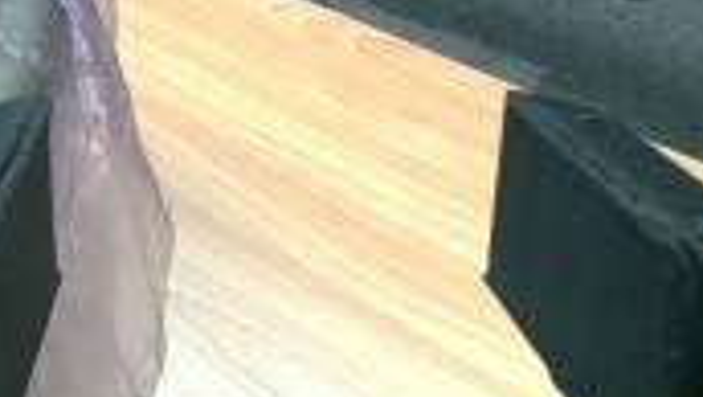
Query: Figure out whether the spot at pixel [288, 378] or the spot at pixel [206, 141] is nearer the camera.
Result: the spot at pixel [288, 378]
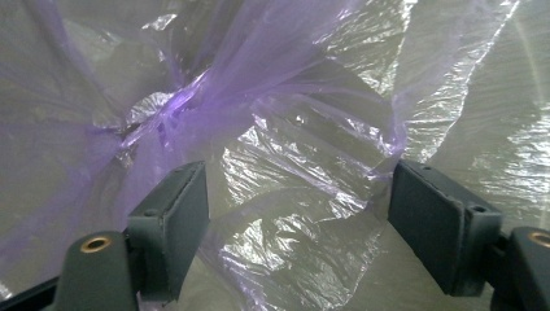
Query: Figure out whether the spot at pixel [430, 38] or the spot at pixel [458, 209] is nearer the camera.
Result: the spot at pixel [458, 209]
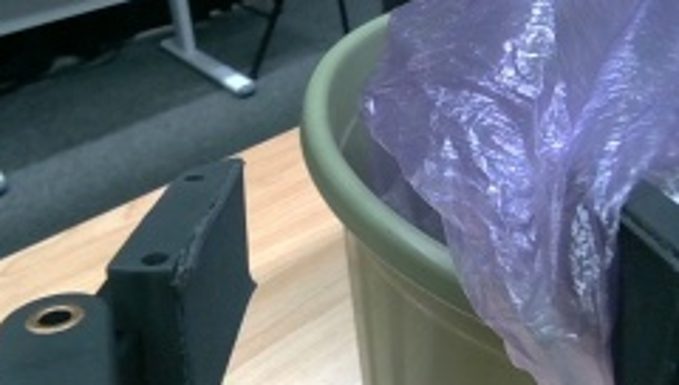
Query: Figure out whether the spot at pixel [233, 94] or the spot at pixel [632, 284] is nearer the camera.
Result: the spot at pixel [632, 284]
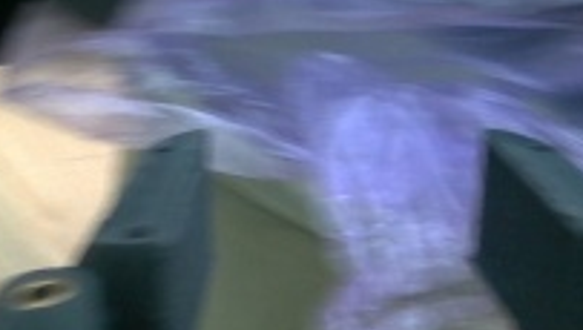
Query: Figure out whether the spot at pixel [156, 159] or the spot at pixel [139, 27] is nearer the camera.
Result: the spot at pixel [156, 159]
